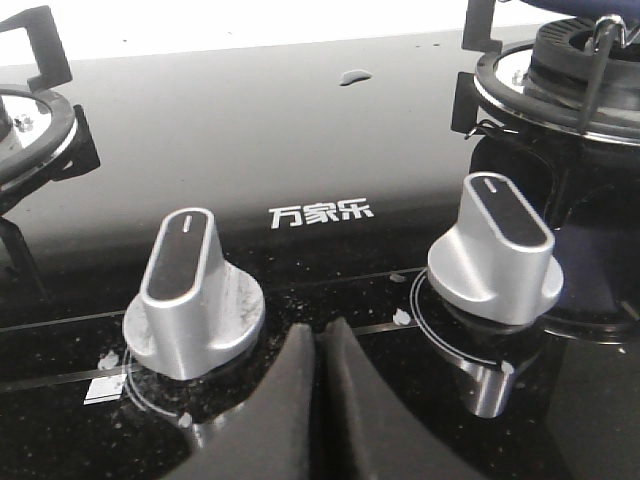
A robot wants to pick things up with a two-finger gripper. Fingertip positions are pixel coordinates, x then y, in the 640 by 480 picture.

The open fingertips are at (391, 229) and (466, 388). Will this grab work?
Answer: No

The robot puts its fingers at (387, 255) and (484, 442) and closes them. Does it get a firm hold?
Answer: No

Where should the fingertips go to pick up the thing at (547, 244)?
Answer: [[396, 268], [596, 307]]

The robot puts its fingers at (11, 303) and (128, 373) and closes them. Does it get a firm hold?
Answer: No

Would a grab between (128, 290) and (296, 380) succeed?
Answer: Yes

